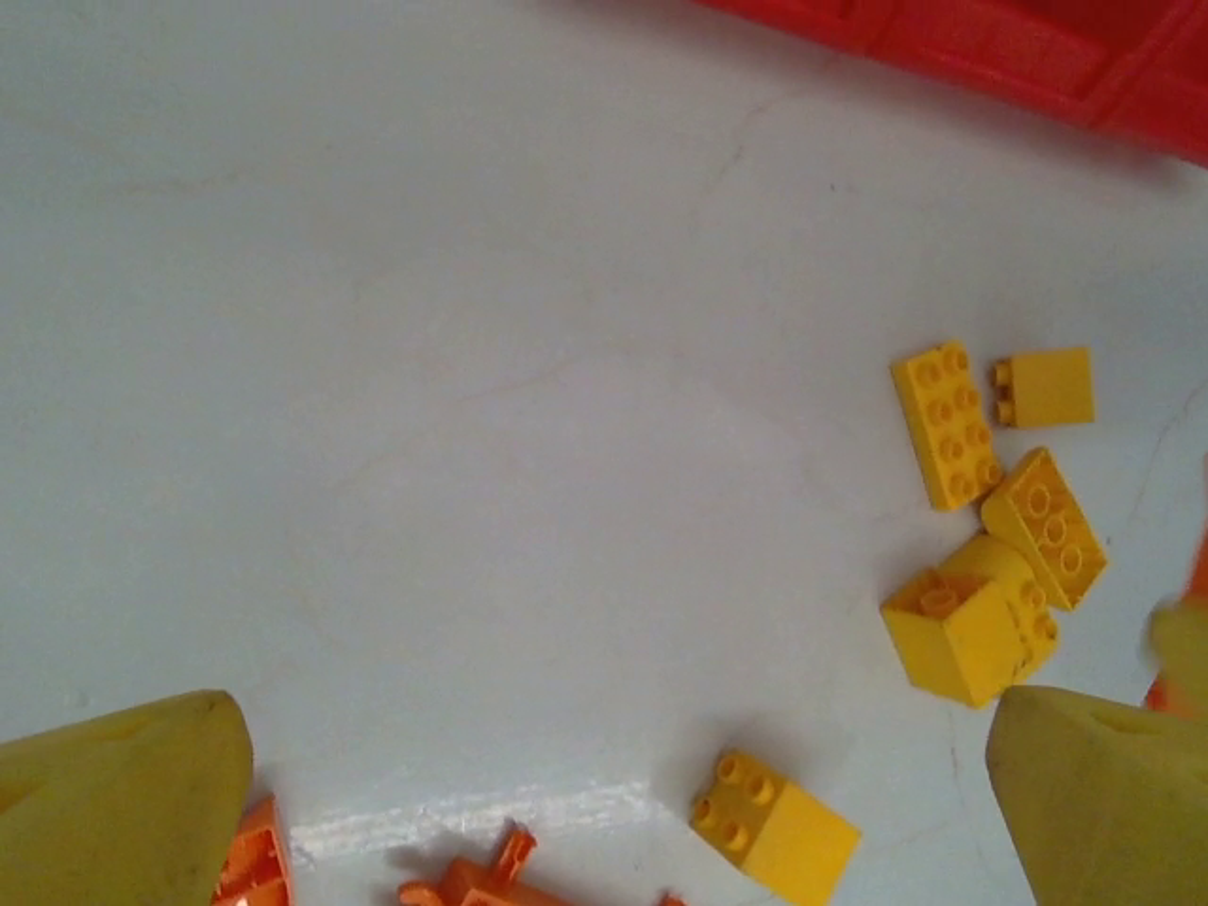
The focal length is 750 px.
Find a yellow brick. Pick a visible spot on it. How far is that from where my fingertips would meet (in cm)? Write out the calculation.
Where the fingertips would meet: pixel (617, 728), depth: about 9.4 cm
Yellow brick: pixel (940, 401), depth: about 28.9 cm
Forward = object depth - fingertip depth = 28.9 - 9.4 = 19.5 cm
Right of the fingertips: about 13.0 cm
Down from the fingertips: about -5.5 cm
Straight-line distance = sqrt(forward^2 + right^2 + down^2) = sqrt(19.5^2 + 13.0^2 + (-5.5)^2) = 24.1 cm
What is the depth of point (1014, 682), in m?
0.286
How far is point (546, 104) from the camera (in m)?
0.239
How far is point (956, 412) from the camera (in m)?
0.297
